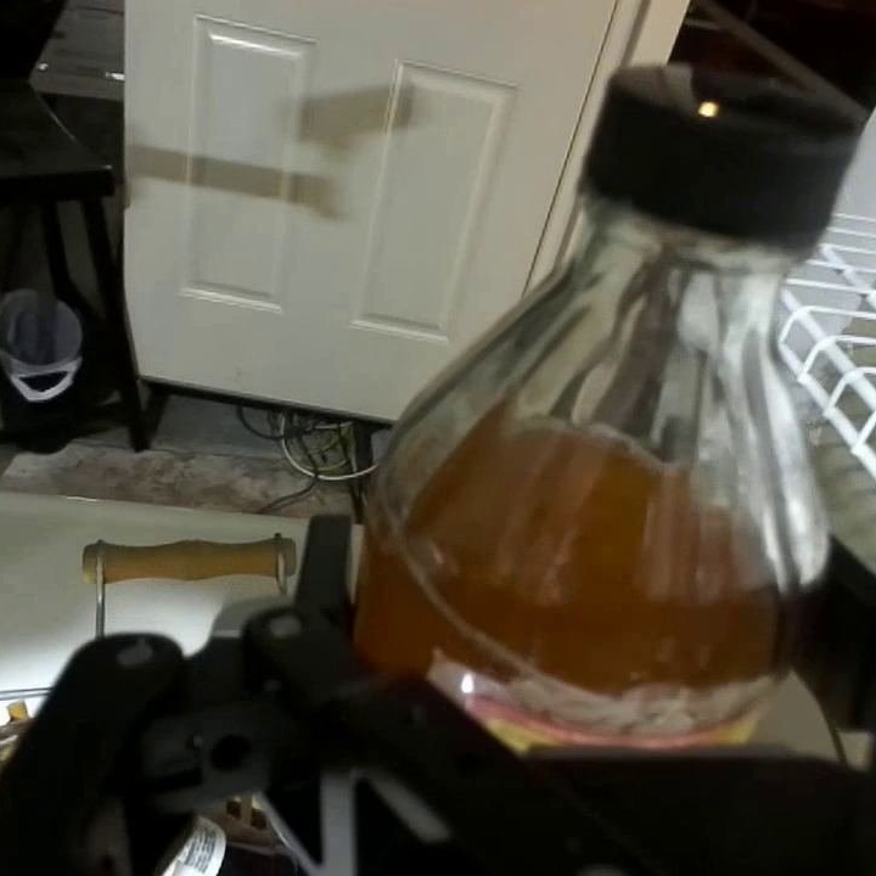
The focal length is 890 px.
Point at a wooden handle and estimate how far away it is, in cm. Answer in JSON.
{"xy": [185, 561], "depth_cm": 45.6}
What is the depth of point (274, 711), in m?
0.113
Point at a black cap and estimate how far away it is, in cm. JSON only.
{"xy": [720, 150], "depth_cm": 10.6}
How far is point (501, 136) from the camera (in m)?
1.644
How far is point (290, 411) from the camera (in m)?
2.107
